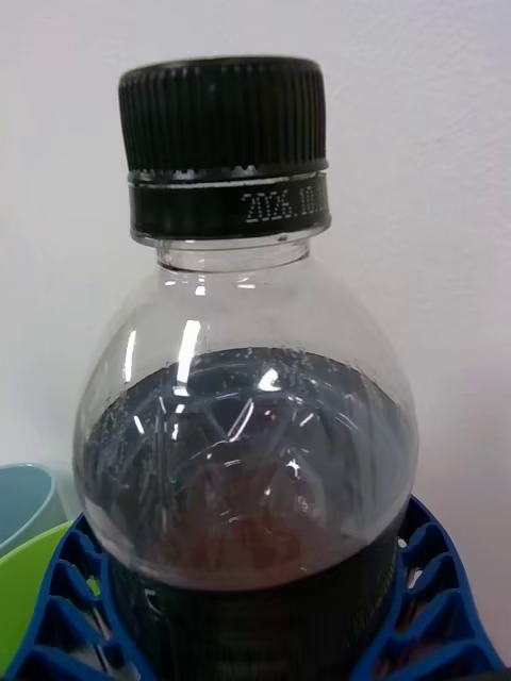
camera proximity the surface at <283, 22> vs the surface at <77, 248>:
surface at <283, 22>
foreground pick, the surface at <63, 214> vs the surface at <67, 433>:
surface at <63, 214>
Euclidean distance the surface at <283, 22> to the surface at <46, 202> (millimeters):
213
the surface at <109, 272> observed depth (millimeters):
332
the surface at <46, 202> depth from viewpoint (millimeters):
326
